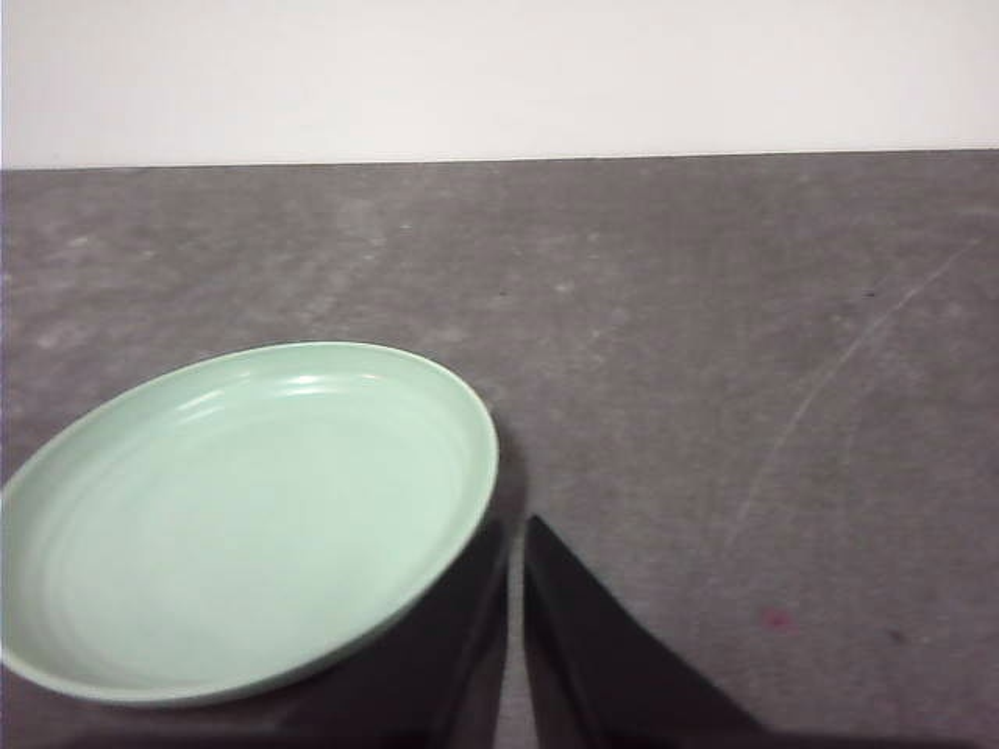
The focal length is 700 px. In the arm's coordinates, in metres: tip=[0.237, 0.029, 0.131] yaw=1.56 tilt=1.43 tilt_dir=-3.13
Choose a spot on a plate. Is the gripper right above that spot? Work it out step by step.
Plate: pixel (247, 517)
Going straight down, the gripper lands: below the image
Gap right in the image ≈ -0.125 m
Gap up in the image ≈ 0.135 m
Image right, in the arm's axes = (cos(yaw), sin(yaw)) = (cos(1.56), sin(1.56)) = (0.011, 1.000)
Image up, in the arm's axes = (-sin(yaw), cos(yaw)) = (-1.000, 0.011)
Move = gap right * image right + gap up * image up = -0.125 * (0.011, 1.000) + 0.135 * (-1.000, 0.011) = (-0.136, -0.124) m
Target = tip + move = (0.237, 0.029) + (-0.136, -0.124) = (0.101, -0.095) m
Distance to move = sqrt((-0.136)^2 + (-0.124)^2) = 0.184 m
Lined up (within 0.02 m)? 0.184 >= 0.02, so no
